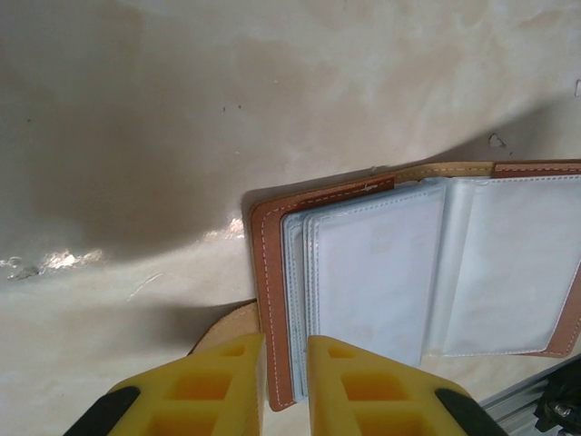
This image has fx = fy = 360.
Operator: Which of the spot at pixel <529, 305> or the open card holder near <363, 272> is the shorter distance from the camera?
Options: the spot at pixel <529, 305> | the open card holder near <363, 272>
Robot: the open card holder near <363, 272>
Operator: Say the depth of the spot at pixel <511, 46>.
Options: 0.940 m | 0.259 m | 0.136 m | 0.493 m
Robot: 0.136 m
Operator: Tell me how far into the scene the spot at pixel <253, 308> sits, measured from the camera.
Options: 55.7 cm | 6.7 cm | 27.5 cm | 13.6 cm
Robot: 13.6 cm
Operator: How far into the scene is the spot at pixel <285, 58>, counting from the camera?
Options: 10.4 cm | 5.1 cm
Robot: 10.4 cm
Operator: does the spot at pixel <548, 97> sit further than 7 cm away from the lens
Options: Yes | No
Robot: Yes
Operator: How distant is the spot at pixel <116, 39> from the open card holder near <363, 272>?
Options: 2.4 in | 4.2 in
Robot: 4.2 in
